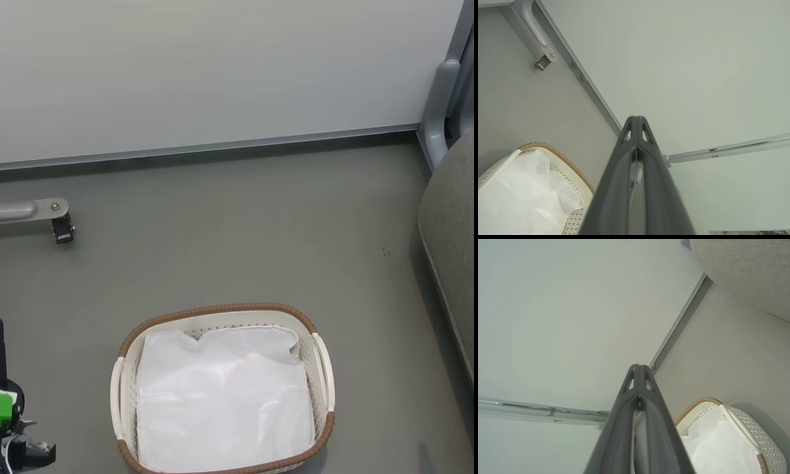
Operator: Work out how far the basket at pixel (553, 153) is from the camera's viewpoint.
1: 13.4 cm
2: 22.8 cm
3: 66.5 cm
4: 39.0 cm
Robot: 4
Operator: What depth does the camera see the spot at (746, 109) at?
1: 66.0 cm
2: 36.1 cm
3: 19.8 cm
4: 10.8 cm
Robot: 1
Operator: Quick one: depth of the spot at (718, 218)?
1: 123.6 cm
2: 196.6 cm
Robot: 1
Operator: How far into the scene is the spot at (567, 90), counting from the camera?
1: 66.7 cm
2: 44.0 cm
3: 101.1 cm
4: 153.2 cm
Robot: 1
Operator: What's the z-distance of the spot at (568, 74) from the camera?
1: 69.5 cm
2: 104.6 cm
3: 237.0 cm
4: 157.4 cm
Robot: 1
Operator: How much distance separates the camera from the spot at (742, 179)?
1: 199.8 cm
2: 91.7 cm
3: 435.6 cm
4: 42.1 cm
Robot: 2
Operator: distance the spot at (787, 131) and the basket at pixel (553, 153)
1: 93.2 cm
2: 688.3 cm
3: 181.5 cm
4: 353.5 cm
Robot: 1
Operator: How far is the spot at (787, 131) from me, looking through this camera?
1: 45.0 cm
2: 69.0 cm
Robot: 2
